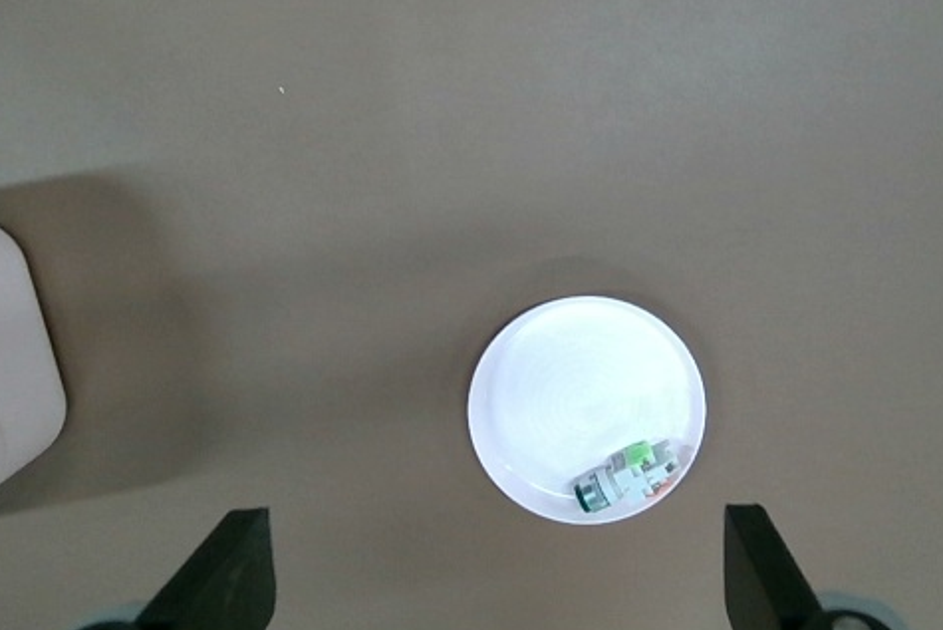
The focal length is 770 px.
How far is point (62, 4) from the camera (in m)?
0.575
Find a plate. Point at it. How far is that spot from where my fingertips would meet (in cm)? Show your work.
Where the fingertips would meet: at (497, 521), depth ~ 16.4 cm
Plate: at (586, 376), depth ~ 60.7 cm
Ahead = object depth - fingertip depth = 60.7 - 16.4 = 44.3 cm
Right of the fingertips ~ 4.1 cm
Down from the fingertips ~ 4.7 cm
Distance = sqrt(ahead**2 + right**2 + down**2) = sqrt(44.3**2 + 4.1**2 + 4.7**2) = 44.7 cm
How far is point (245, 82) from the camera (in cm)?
58.3
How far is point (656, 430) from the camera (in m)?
0.612
